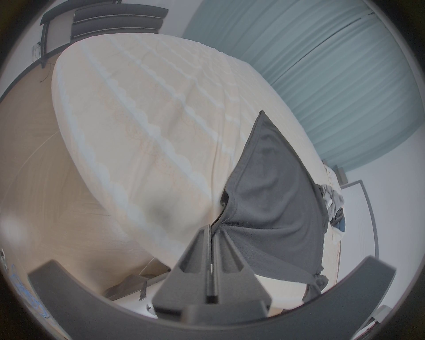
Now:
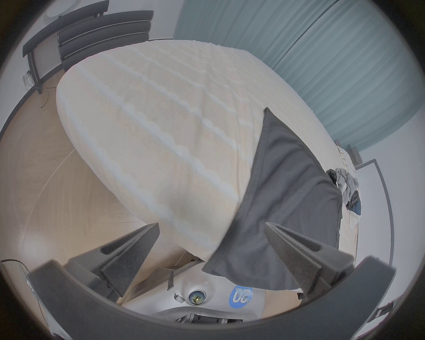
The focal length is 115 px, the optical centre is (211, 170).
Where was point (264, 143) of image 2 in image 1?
[250, 142]
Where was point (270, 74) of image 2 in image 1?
[267, 87]
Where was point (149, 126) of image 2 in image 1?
[126, 101]
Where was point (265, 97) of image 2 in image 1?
[258, 104]
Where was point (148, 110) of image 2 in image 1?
[131, 87]
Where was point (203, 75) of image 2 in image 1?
[197, 70]
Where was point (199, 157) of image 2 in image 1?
[171, 139]
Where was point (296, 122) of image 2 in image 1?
[286, 133]
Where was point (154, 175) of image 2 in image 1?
[116, 149]
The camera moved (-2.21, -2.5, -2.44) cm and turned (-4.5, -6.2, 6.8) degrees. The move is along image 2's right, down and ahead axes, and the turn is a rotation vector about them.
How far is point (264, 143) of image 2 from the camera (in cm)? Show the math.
In image 1: (250, 142)
Lens distortion: small
Corrected for the turn = (250, 142) rotated by (4.5, 6.2, -6.8) degrees = (261, 125)
Disparity in y = 125 - 143 = -18 px
Pixels from centre = 125 - 170 = -45 px
Depth = (focal length · move down - pixels from centre · move ahead) / disparity = (115 · (-2.5) - (-45) · (-2.44)) / (-18) = (-287.5 - 109.8) / (-18) = -397.3 / (-18) = 22.1 cm
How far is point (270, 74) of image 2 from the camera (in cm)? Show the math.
In image 1: (267, 87)
Lens distortion: too large to triangulate
Depth by eye ≈ 65.9 cm
